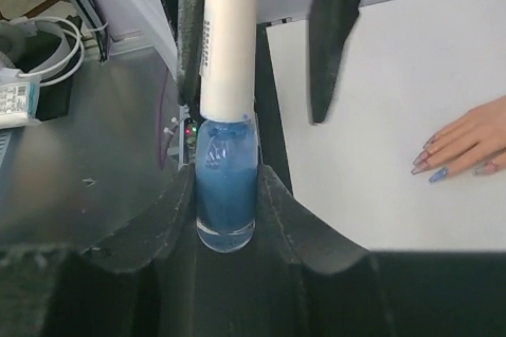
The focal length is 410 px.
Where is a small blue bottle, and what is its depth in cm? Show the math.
Location: (227, 185)
Edge pixels: (200, 109), (253, 109)
Span in the image = 253 - 200 = 53 px
Physical span ≈ 1.7 cm
Depth = focal length · physical span / span in the image = 410 · 1.7 / 53 = 13.2 cm
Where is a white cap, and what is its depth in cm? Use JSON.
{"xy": [230, 42], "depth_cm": 11.6}
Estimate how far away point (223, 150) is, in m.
0.128
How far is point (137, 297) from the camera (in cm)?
5.3
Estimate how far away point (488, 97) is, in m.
0.588
